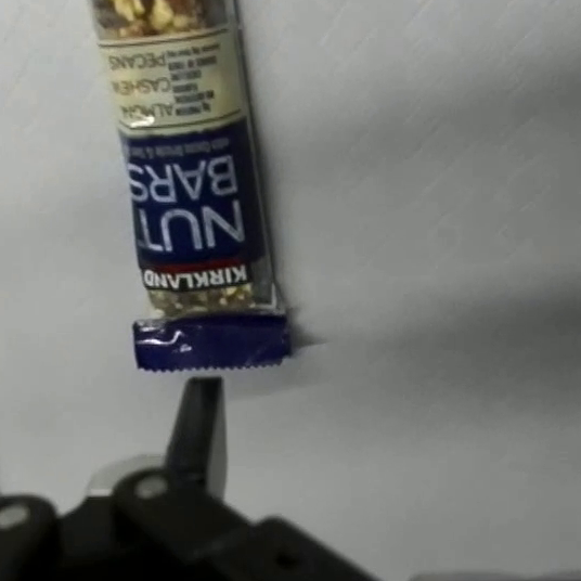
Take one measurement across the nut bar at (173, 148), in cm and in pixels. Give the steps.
Physical size ≈ 3.5 cm
Edges: (124, 156), (255, 136)
Size in pixels = √((255 − 124)² + (156 − 136)²) = 133 px
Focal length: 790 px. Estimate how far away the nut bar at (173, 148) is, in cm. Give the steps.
Depth = focal length × physical size ÷ size in pixels = 790 × 3.5 ÷ 133 = 20.8 cm
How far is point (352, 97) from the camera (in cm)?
21.2
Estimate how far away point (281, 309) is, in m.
0.239
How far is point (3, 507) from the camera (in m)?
0.109
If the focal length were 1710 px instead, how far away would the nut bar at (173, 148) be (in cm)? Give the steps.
Depth = focal length × physical size ÷ size in pixels = 1710 × 3.5 ÷ 133 = 45.0 cm
